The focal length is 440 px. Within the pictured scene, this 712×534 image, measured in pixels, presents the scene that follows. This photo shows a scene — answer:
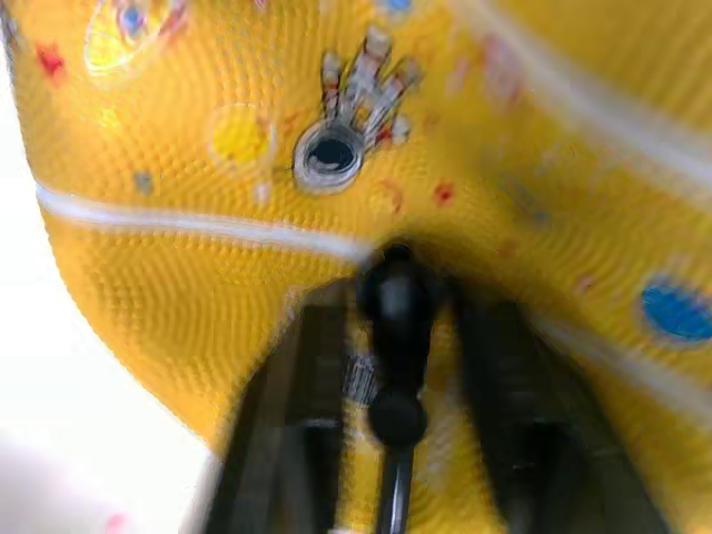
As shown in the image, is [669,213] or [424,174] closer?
[669,213]

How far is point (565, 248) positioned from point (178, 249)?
7.8 cm

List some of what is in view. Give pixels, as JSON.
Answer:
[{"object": "needle", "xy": [395, 295]}]

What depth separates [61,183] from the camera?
3.24 inches

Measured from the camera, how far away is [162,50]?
0.074m

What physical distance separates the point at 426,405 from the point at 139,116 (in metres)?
0.080

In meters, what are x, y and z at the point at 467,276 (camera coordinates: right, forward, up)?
(0.024, 0.093, -0.002)

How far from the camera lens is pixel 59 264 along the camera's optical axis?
0.288ft

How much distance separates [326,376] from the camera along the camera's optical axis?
6.8cm

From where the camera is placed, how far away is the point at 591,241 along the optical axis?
0.078m

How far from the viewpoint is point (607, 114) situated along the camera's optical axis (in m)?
0.066

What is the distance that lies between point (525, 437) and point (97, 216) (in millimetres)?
86

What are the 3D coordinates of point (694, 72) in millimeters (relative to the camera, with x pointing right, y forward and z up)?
(45, 57, 26)

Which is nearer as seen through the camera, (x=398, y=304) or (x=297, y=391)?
(x=297, y=391)

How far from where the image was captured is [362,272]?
9.8 centimetres

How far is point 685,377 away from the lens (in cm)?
7.4

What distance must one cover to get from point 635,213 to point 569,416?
3.5 cm
